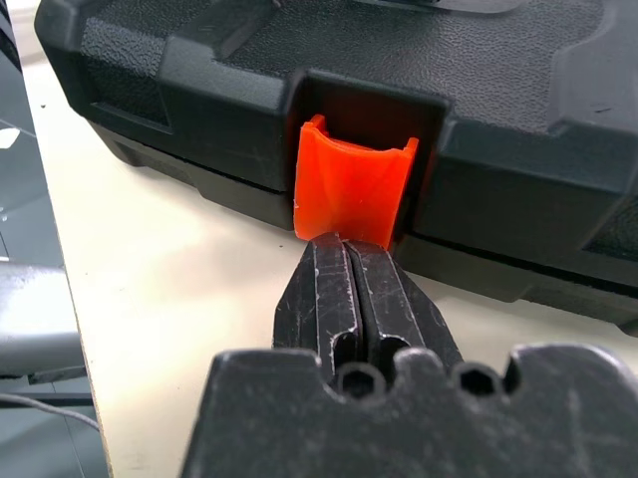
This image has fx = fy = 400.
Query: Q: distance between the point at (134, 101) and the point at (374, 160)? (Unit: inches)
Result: 2.8 in
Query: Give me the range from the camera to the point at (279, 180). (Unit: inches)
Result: 4.0 in
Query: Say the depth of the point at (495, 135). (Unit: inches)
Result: 2.9 in
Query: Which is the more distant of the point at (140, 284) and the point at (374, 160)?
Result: the point at (140, 284)
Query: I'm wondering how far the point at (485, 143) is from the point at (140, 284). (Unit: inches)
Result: 4.3 in
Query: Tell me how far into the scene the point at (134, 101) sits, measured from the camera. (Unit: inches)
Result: 4.2 in
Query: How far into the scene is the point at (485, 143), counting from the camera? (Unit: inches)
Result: 2.9 in
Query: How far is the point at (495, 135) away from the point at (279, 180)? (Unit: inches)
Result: 2.0 in
